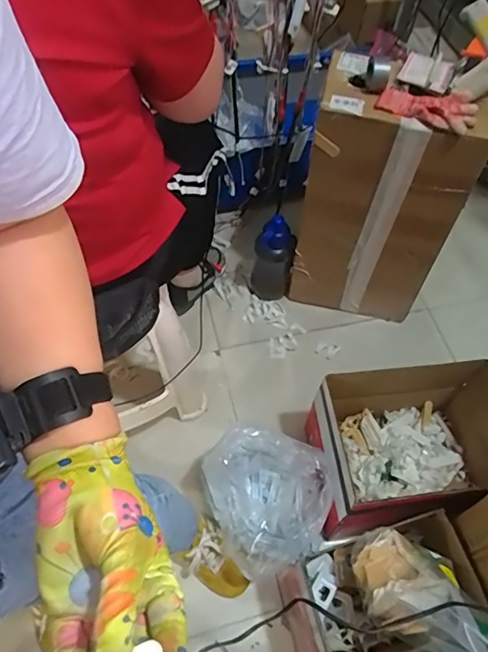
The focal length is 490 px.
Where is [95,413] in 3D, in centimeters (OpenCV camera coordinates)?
(-9.7, 5.7, 32.6)

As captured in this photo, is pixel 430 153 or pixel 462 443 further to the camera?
pixel 462 443

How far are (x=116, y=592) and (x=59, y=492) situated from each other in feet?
0.239

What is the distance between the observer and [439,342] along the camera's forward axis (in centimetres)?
130.8

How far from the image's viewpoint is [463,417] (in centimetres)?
109.1

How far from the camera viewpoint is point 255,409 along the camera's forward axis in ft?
3.871

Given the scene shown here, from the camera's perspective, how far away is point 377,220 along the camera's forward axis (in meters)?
1.075

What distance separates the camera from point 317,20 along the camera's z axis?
3.523 feet

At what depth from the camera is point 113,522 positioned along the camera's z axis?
287 mm

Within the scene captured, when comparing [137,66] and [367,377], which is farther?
[367,377]

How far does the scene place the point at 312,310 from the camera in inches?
53.23

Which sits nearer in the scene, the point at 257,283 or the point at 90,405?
the point at 90,405

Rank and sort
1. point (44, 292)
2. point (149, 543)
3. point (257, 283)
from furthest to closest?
point (257, 283), point (44, 292), point (149, 543)

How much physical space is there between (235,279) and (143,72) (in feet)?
2.973

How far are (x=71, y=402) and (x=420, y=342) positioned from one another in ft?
3.779

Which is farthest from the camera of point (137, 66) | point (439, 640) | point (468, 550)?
point (468, 550)

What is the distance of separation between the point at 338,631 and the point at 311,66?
1.215m

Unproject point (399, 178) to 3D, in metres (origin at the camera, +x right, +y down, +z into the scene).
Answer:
(0.306, -0.290, 0.960)

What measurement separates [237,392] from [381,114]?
27.10 inches

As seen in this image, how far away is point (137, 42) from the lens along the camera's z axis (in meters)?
0.475

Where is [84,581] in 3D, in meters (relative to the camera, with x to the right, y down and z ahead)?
(-0.096, 0.154, 0.301)

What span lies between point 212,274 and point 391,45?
92.4 cm
